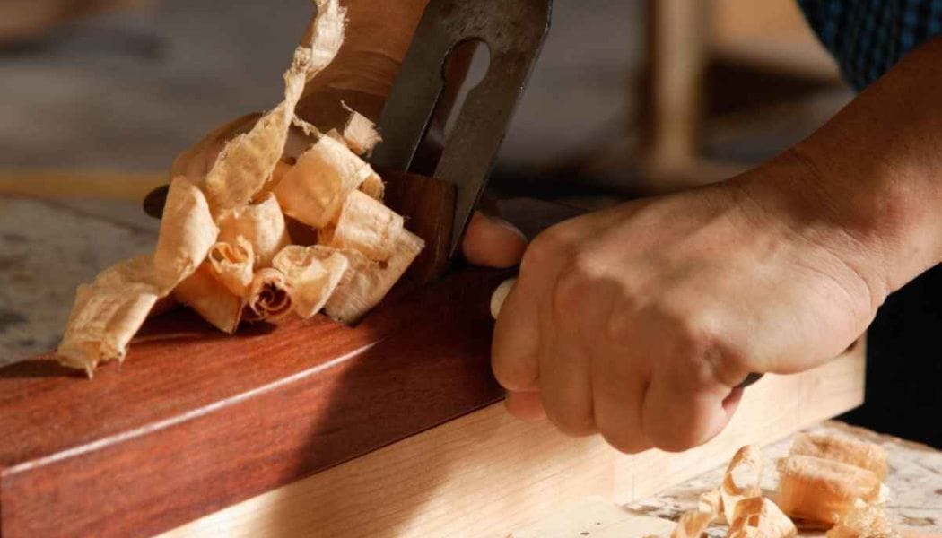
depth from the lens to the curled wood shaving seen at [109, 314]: 613 millimetres.
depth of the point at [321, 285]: 637 millimetres.
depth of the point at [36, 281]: 902 millimetres.
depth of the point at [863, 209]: 644 millimetres.
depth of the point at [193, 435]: 588 millimetres.
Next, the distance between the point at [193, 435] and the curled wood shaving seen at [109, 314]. 53 millimetres.
